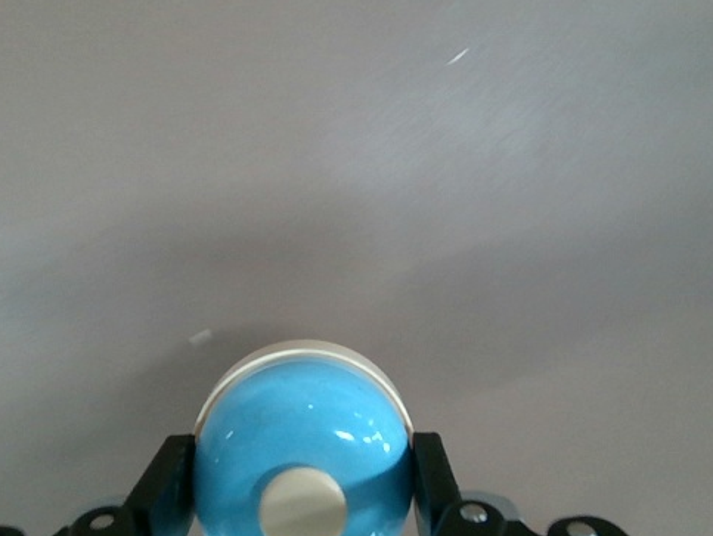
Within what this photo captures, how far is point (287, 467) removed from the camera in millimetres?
130

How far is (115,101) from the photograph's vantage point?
24.3cm

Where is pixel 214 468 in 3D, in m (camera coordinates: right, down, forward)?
(-0.034, 0.048, 0.136)

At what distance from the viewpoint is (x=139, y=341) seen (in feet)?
0.84

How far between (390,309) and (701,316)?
0.14 m

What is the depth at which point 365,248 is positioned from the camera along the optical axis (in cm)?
25.5

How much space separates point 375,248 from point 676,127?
0.467ft

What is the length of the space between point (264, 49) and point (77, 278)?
0.13 metres

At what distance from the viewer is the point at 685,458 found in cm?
27.1

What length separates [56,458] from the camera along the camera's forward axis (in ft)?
0.86

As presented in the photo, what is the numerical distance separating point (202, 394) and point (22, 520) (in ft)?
0.35

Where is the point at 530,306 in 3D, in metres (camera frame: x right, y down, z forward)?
(0.078, 0.017, 0.260)

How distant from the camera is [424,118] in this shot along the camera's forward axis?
0.25 meters

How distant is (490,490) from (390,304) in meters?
0.10

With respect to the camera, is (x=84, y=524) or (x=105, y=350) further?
(x=105, y=350)

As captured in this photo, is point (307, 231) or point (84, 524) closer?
point (84, 524)

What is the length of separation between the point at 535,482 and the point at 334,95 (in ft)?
0.66

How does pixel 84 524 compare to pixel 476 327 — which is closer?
pixel 84 524

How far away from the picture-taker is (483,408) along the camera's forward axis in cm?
26.6

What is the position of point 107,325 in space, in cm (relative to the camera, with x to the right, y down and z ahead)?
(-11.3, 2.6, 25.6)

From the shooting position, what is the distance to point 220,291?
0.838ft
